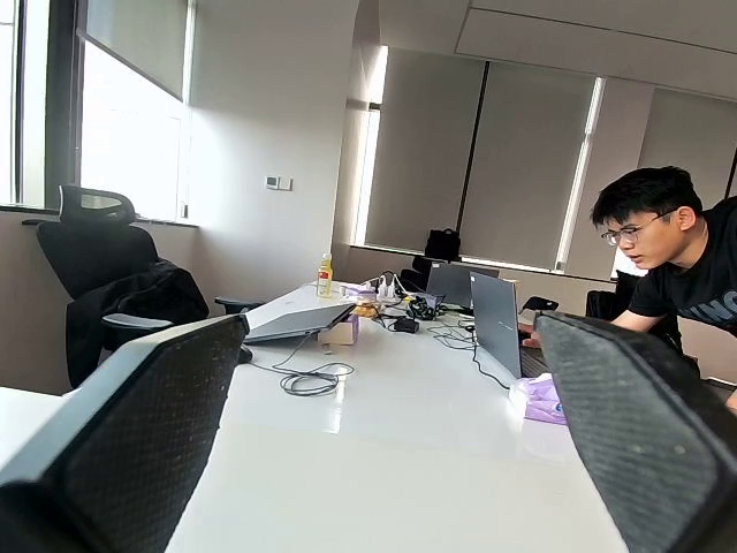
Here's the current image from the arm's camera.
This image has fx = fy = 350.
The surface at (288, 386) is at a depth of 24.1 in.
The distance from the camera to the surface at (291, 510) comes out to 13.4 in.
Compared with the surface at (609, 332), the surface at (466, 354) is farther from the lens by 34.7 in.
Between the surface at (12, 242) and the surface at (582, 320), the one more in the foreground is the surface at (582, 320).
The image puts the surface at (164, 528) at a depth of 2.5 in.
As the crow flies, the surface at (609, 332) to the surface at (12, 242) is 63.1 in.
